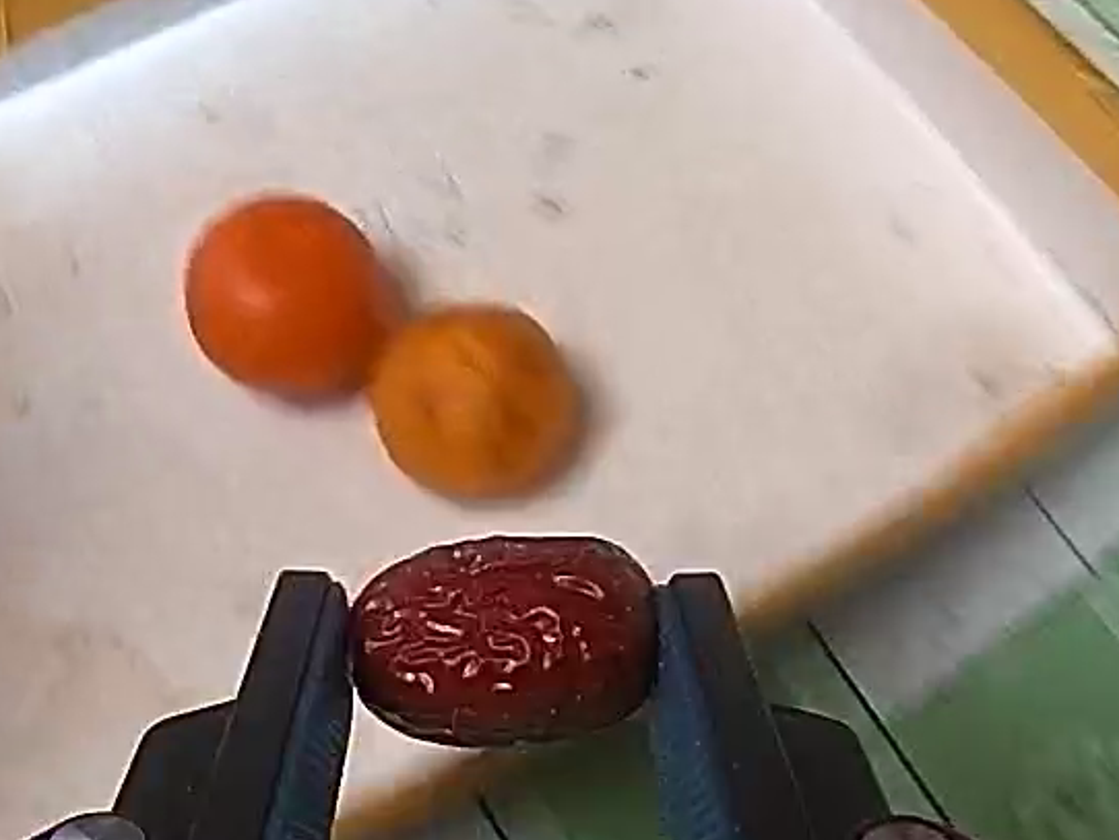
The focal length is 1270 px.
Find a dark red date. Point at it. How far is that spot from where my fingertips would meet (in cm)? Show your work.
Where the fingertips would meet: at (493, 631), depth ≈ 12.9 cm
Dark red date: at (498, 640), depth ≈ 11.5 cm
Forward = object depth - fingertip depth = 11.5 - 12.9 = -1.4 cm
Right of the fingertips ≈ 0.0 cm
Down from the fingertips ≈ -0.3 cm
Straight-line distance = √(forward² + right² + down²) = √((-1.4)² + 0.0² + (-0.3)²) = 1.4 cm
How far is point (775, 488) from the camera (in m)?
0.209
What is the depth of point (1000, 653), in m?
0.191
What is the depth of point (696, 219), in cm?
24.1
